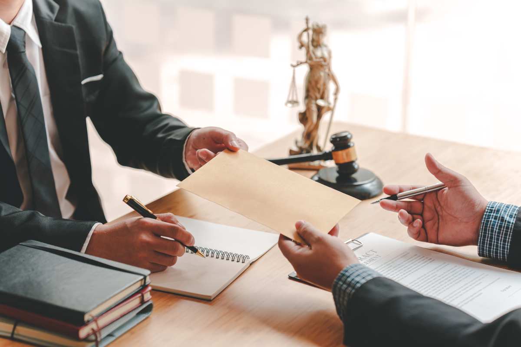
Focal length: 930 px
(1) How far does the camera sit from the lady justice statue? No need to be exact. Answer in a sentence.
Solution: I'd estimate 1.7 m.
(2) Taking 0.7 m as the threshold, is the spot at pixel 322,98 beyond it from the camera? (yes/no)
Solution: yes
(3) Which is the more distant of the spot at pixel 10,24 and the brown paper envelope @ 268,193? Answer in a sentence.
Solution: The spot at pixel 10,24 is the farther one.
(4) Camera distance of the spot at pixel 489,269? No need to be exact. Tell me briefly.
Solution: 1.3 m, roughly.
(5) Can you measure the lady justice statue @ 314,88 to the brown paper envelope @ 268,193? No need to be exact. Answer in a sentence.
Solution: They're about 0.4 m apart.
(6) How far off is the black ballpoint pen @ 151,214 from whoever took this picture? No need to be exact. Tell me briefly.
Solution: 1.3 m from the camera.
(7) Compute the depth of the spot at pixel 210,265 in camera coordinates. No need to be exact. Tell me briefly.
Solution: 1.3 m or so.
